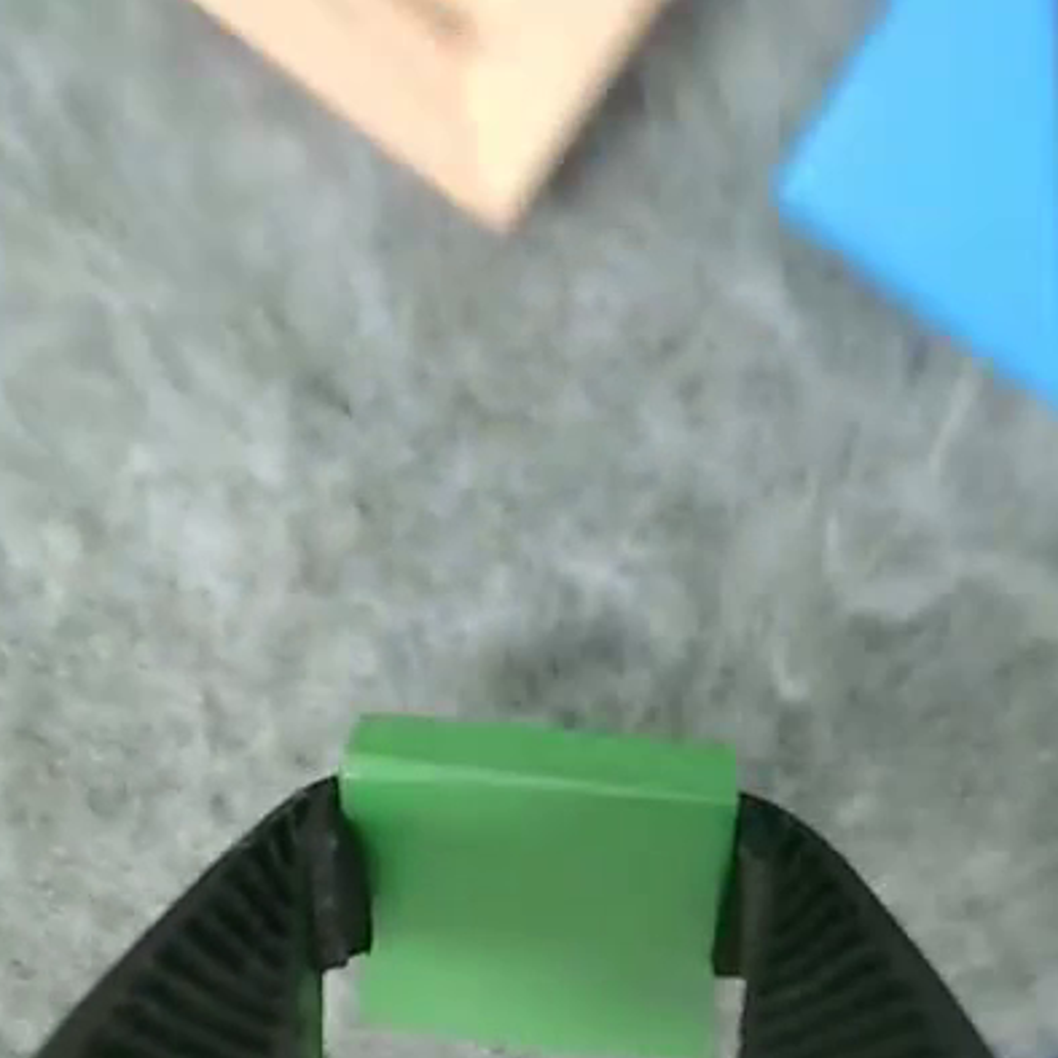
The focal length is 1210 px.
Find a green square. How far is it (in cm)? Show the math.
Pixel: (543, 863)
Edge pixels: (372, 871), (714, 906)
Size in pixels = sqrt((714 - 372)**2 + (906 - 871)**2) = 344 px
True size ~ 3.5 cm
Distance = focal length * true size / size in pixels = 1210 * 3.5 / 344 = 12.3 cm
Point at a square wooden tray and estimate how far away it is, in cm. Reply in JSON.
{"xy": [471, 87], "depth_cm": 10.2}
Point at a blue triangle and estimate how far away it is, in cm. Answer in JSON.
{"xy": [930, 167], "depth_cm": 10.2}
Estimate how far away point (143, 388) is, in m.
0.126
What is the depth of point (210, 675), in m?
0.142
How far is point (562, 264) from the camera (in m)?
0.117
